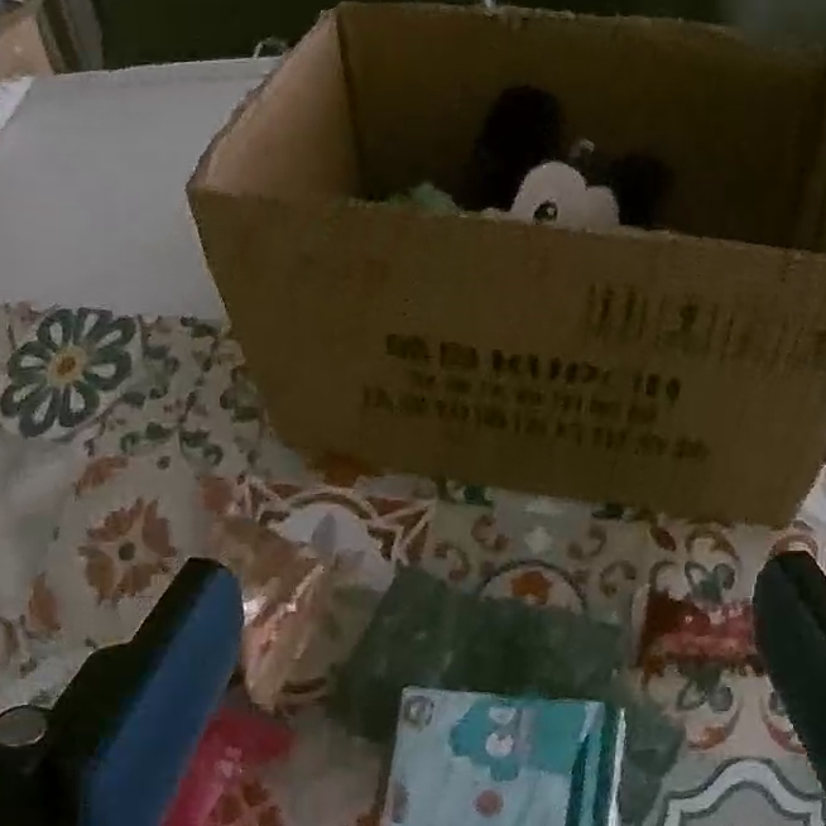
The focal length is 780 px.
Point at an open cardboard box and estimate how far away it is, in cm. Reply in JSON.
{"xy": [546, 356], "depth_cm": 25.4}
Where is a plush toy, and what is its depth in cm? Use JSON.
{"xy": [571, 192], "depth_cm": 32.6}
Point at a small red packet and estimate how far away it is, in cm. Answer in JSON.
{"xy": [697, 628], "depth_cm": 27.3}
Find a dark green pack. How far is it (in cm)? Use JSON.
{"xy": [483, 640], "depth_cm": 26.7}
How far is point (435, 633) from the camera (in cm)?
26.6
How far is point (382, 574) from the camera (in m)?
0.31
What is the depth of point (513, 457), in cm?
30.9
